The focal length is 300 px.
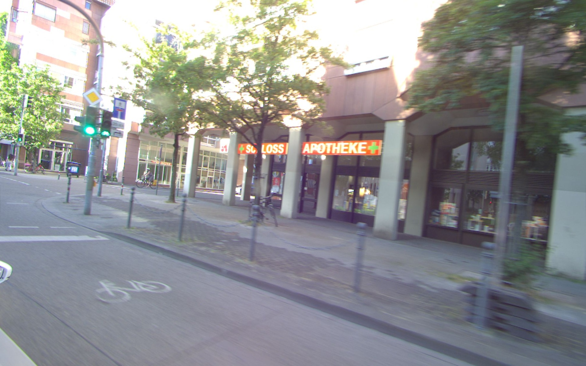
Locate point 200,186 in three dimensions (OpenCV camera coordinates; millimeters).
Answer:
(-12610, -612, 40441)

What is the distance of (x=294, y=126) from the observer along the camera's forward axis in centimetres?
1421

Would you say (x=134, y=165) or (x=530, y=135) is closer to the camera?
(x=530, y=135)

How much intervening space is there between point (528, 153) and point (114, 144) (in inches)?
1448

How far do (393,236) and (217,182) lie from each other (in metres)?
34.8

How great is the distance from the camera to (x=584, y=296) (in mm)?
5976

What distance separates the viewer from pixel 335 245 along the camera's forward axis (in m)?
8.44

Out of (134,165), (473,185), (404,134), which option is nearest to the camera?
(404,134)

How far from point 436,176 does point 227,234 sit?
29.7ft

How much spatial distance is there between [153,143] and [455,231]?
34.3m

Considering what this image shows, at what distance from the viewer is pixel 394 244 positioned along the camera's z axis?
33.0ft

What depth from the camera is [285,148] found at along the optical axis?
14726mm

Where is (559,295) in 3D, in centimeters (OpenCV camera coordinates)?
(526, 199, 598)

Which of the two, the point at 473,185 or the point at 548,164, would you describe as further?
the point at 548,164

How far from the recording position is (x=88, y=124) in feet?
128

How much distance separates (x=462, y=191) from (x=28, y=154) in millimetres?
44354

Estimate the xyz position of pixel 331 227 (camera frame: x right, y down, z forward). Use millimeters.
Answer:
(1553, 1471, 12487)

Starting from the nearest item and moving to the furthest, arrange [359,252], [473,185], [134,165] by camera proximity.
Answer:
[359,252]
[473,185]
[134,165]

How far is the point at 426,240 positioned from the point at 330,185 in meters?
5.78

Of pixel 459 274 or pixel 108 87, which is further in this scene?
pixel 108 87

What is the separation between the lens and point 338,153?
12557mm

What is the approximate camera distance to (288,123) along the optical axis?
14465 mm

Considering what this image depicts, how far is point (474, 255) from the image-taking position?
9.45 meters
